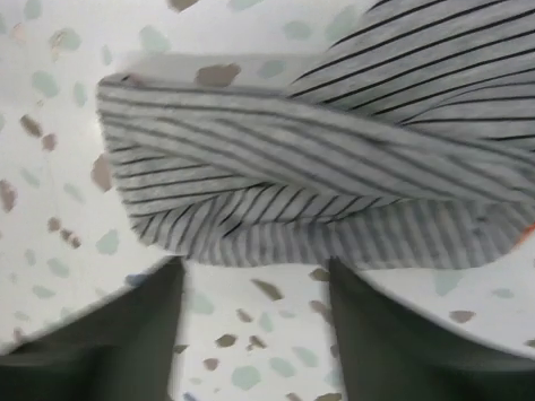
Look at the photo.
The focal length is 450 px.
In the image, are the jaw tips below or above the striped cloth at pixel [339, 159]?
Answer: In the image, the jaw tips are below the striped cloth at pixel [339, 159].
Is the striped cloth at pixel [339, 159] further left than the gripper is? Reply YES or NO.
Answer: NO.
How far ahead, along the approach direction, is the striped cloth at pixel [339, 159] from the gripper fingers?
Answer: Roughly 2.3 centimetres ahead of the tips.
